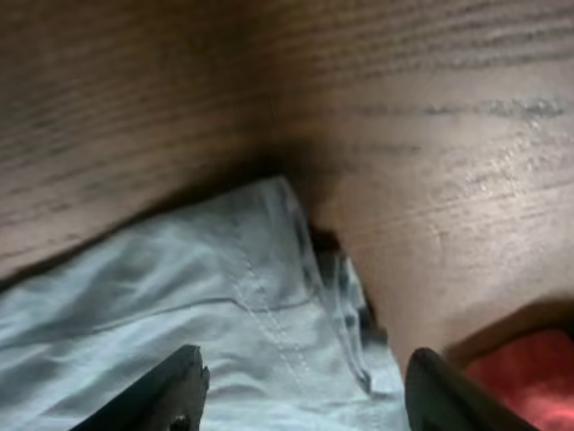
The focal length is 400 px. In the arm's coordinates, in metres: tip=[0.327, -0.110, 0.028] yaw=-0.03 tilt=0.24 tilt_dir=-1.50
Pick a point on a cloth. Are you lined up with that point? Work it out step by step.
Cloth: at (208, 278)
Spot straight below the gripper: (302, 284)
Error right in the picture ≈ -0.028 m
Error up in the picture ≈ 0.001 m
Picture right, in the arm's axes = (cos(yaw), sin(yaw)) = (cos(-0.03), sin(-0.03)) = (1.000, -0.030)
Picture up, in the arm's axes = (-sin(yaw), cos(yaw)) = (0.030, 1.000)
Move = error right * picture right + error up * picture up = -0.028 * (1.000, -0.030) + 0.001 * (0.030, 1.000) = (-0.028, 0.002) m
Target = tip + move = (0.327, -0.110) + (-0.028, 0.002) = (0.299, -0.108) m
Length of the move = sqrt((-0.028)^2 + 0.002^2) = 0.028 m
Lined up (within 0.02 m)? 0.028 >= 0.02, so no
